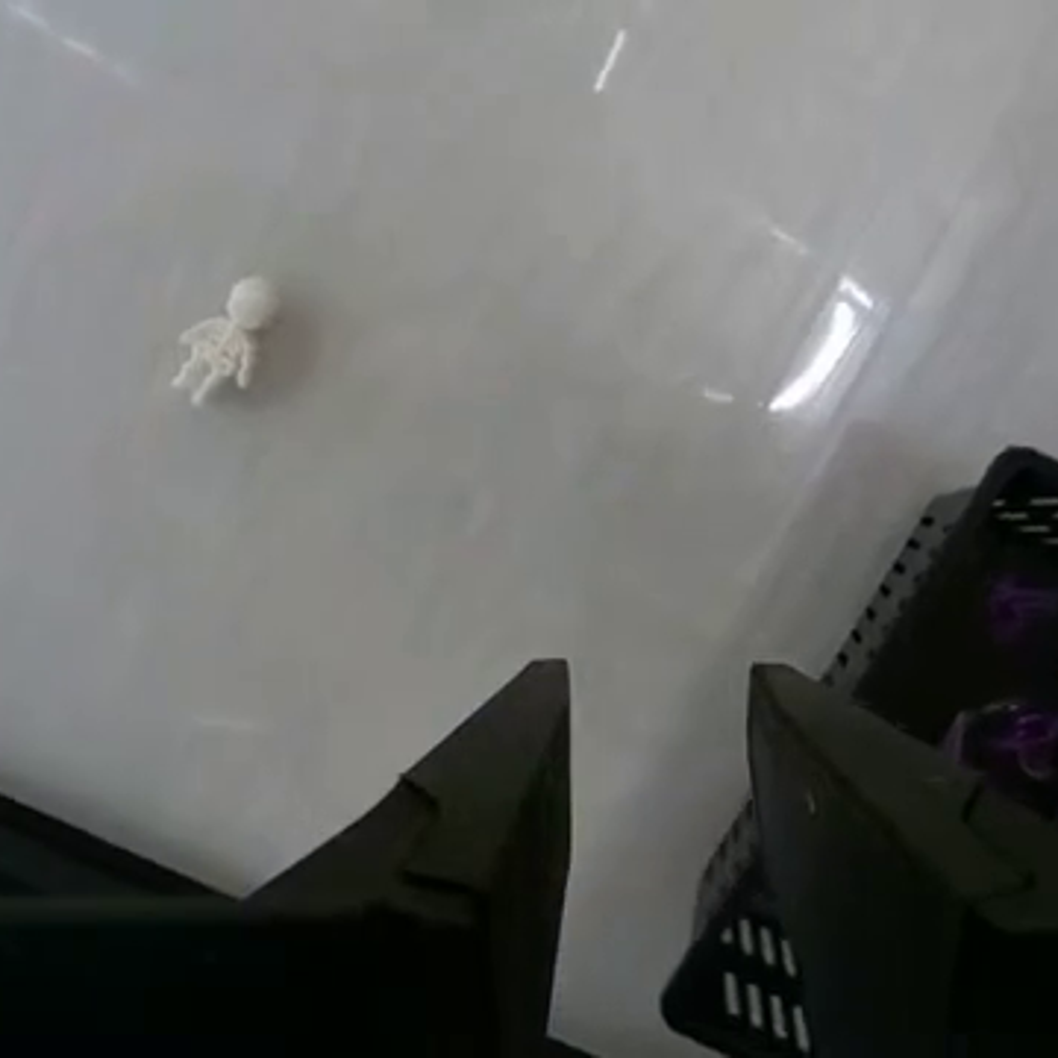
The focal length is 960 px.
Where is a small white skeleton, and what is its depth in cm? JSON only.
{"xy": [224, 348], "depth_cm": 24.0}
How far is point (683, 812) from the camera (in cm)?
27.1
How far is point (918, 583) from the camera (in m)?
0.209
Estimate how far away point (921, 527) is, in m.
0.241
